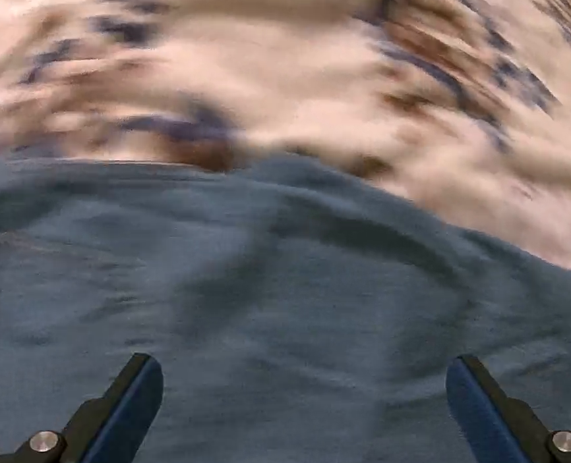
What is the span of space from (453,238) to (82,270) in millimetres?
216

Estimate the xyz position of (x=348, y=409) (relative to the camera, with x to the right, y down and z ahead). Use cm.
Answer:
(3.3, 9.6, 20.2)

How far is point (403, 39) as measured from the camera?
11.44 inches

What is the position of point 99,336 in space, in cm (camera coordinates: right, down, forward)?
(-9.8, 5.4, 19.1)

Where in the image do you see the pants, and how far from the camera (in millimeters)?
(234, 298), 206 millimeters

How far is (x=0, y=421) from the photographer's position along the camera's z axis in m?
0.166

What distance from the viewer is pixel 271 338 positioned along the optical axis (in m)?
0.204

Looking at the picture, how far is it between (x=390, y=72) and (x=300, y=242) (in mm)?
154

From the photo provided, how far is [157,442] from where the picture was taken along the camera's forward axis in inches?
7.23

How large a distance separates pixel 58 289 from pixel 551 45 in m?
0.481

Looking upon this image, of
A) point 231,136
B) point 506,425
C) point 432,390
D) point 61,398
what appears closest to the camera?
point 506,425

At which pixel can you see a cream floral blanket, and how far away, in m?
[272, 15], 0.278 m

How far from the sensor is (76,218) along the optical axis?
0.206 m

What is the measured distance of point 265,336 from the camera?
0.204 meters

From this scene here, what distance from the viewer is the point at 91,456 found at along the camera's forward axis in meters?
0.065

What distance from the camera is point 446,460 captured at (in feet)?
0.661

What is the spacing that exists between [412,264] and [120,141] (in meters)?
0.192

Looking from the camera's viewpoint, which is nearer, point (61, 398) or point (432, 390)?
point (61, 398)

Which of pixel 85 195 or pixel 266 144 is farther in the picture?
pixel 266 144
